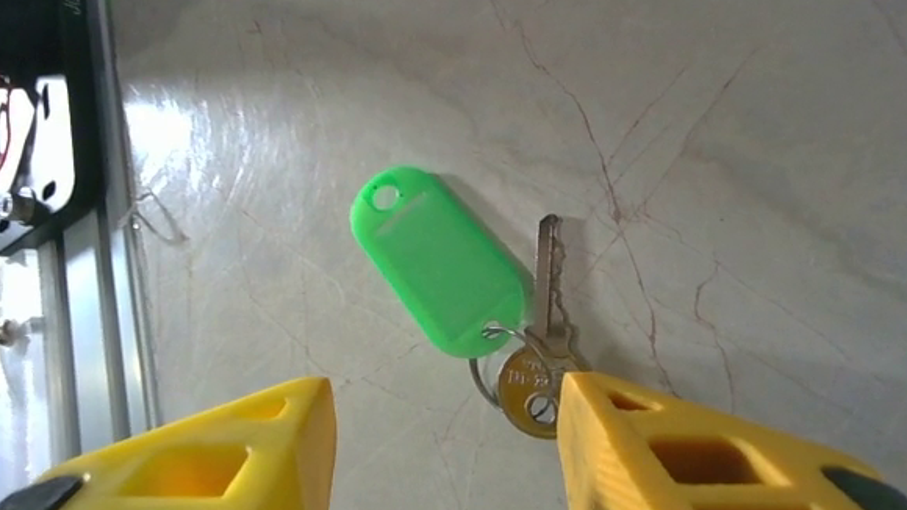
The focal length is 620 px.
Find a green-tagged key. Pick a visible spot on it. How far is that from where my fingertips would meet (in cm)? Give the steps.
Where the fingertips would meet: at (445, 410), depth: about 9.3 cm
Green-tagged key: at (454, 279), depth: about 12.6 cm
Forward = object depth - fingertip depth = 12.6 - 9.3 = 3.3 cm
Right of the fingertips: about 0.2 cm
Down from the fingertips: about -1.5 cm
Total distance = sqrt(forward^2 + right^2 + down^2) = sqrt(3.3^2 + 0.2^2 + (-1.5)^2) = 3.6 cm
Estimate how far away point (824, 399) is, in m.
0.093
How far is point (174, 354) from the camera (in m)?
0.182
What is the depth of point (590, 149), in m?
0.119
